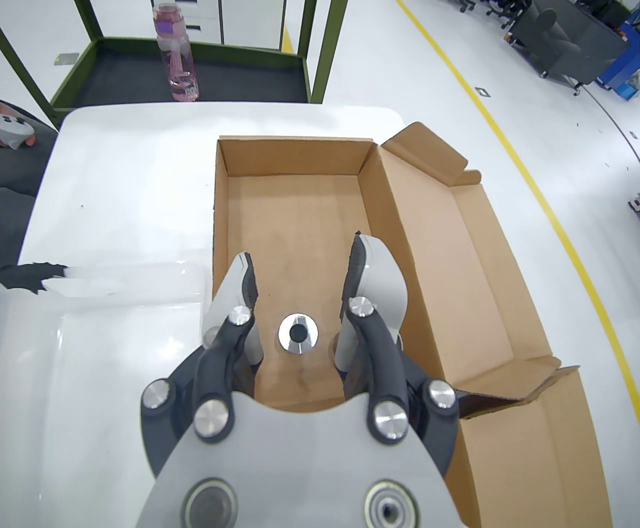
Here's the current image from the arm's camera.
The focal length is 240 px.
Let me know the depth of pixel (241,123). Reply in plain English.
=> The depth is 400 mm.
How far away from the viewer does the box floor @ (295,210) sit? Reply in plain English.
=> 347 mm or so.
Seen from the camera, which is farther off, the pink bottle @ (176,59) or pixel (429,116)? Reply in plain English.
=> Farther: pixel (429,116)
